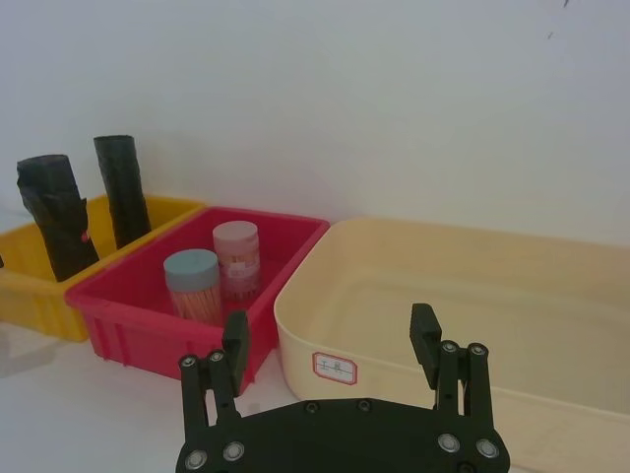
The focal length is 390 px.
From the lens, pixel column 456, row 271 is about 45 centimeters away.
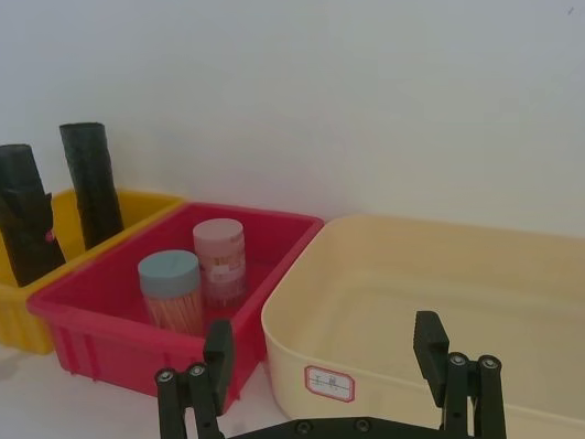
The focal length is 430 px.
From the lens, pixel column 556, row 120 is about 38 centimeters away.
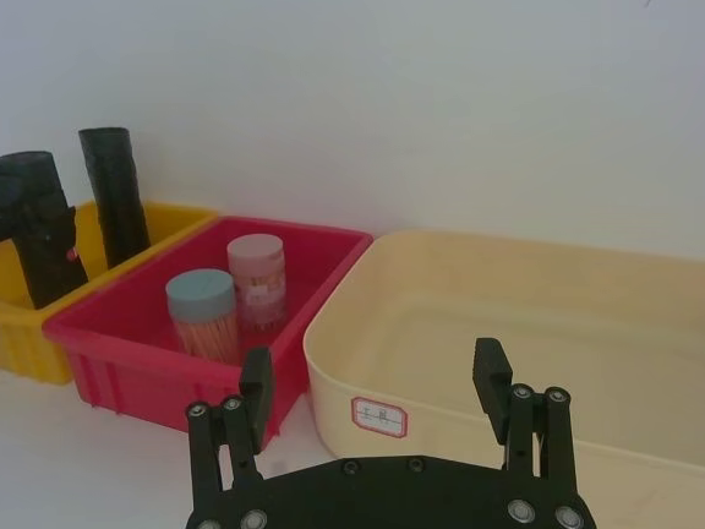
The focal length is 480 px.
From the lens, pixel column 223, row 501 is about 11 centimeters away.
